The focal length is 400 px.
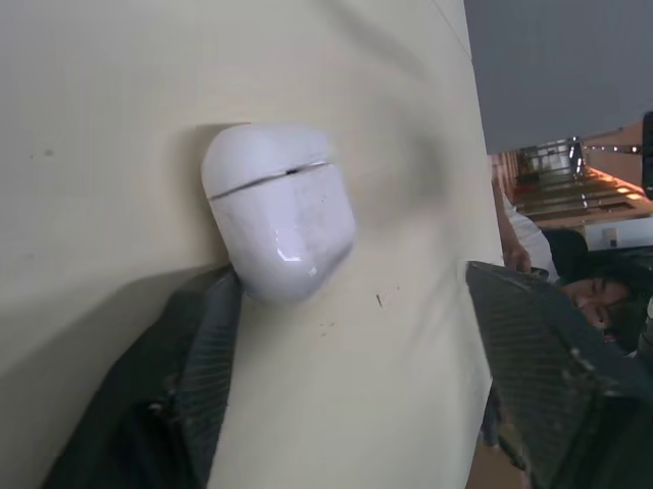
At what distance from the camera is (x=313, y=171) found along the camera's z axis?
101mm

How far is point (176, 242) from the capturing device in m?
0.088

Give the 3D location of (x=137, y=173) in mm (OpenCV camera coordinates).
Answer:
(-39, -15, 82)

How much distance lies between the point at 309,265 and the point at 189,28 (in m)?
0.065

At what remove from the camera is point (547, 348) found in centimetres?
6.7

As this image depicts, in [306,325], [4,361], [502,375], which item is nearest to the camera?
[4,361]

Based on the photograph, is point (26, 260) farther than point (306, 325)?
No

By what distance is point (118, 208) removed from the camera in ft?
0.256

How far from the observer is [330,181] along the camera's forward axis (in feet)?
0.355

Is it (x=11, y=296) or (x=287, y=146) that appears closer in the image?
(x=11, y=296)

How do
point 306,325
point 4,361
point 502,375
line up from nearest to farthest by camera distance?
point 4,361 < point 502,375 < point 306,325

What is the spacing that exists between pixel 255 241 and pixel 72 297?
1.37 inches

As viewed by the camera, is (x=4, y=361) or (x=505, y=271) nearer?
(x=4, y=361)

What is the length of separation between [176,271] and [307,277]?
0.029 meters

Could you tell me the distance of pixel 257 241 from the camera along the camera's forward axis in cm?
8.5

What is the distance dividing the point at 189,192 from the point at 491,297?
7.4 centimetres

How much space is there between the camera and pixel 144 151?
83 millimetres

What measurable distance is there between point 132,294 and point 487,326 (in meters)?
0.077

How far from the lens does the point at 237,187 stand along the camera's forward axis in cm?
8.3

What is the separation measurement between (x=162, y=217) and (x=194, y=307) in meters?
0.024

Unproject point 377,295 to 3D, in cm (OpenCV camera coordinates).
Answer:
(2.1, 2.2, 17.4)

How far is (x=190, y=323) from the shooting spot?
0.228 feet

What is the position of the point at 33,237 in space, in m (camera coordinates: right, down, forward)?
(-0.049, -0.001, 0.066)
